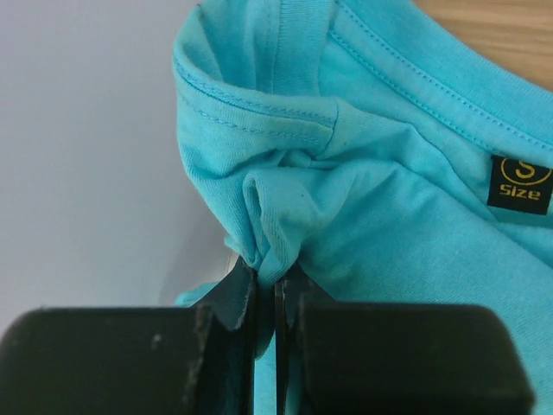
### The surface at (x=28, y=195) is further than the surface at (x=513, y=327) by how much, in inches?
Roughly 0.9 inches.

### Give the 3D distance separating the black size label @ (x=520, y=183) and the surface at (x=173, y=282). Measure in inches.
Just about 7.4 inches.

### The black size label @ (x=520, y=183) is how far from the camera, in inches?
Close to 4.3 inches.

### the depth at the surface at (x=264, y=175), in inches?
Roughly 4.3 inches from the viewpoint.

